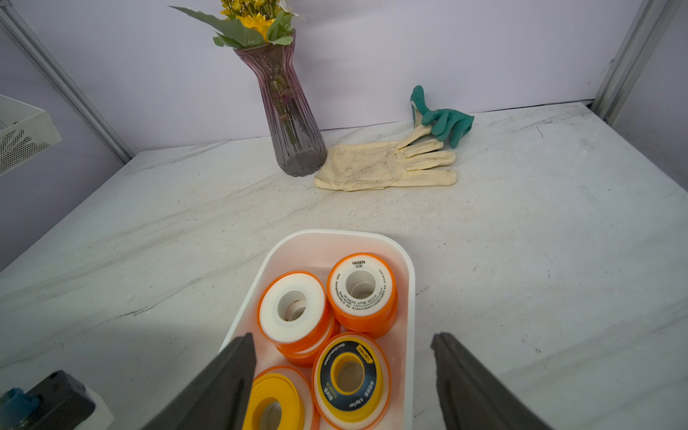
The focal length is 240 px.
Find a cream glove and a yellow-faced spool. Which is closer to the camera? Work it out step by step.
Cream glove: pixel (378, 165), depth ≈ 44.7 cm
Yellow-faced spool: pixel (352, 381), depth ≈ 20.7 cm
Comparison: 20.7 < 44.7
Answer: yellow-faced spool
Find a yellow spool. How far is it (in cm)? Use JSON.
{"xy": [273, 388], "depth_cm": 20.8}
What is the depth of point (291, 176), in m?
0.491
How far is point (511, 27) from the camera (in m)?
0.417
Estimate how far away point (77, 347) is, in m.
0.318
